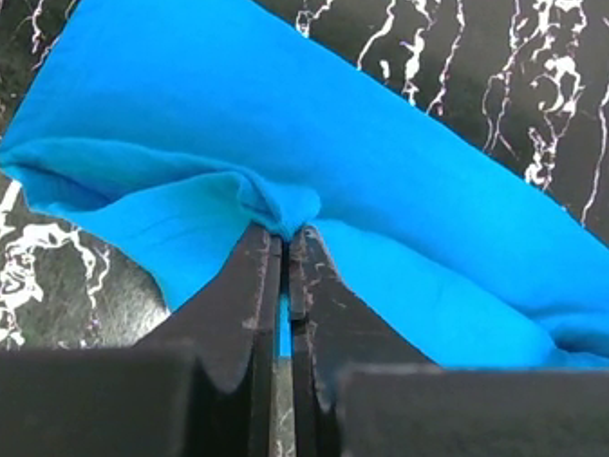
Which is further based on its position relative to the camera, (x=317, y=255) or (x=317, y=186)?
(x=317, y=186)

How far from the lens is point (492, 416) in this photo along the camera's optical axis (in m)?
0.033

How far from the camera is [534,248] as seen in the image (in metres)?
0.489

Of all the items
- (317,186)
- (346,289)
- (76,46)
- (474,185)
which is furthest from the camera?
(474,185)

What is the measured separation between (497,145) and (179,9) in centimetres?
23.2

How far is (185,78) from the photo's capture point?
0.405 metres

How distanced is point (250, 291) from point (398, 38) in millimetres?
382

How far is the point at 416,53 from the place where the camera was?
45.9 centimetres

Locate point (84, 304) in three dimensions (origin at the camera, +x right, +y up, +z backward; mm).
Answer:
(-124, -42, -402)

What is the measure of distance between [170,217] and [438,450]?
0.623ft

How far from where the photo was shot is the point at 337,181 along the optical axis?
44.0 cm

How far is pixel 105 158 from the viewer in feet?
1.235

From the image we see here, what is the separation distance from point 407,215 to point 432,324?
7.0 centimetres

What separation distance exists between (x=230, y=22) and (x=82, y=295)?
7.09 inches

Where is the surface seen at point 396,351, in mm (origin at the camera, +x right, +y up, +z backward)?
(11, -14, -85)

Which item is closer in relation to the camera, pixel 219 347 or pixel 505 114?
pixel 219 347

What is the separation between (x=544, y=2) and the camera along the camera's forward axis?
0.489 metres

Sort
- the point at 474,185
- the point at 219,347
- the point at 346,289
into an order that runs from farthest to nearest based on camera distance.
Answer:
the point at 474,185
the point at 346,289
the point at 219,347

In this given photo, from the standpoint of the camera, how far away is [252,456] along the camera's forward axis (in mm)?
50

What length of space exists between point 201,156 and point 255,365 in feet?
1.103

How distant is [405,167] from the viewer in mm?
454

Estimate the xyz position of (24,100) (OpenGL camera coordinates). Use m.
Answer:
(-0.154, 0.070, -0.379)
